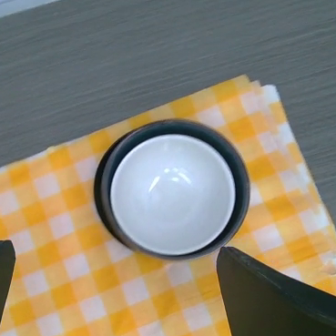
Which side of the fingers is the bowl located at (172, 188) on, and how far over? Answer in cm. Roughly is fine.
Estimate: 6 cm to the right.
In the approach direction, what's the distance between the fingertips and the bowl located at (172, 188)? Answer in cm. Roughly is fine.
It's 17 cm.
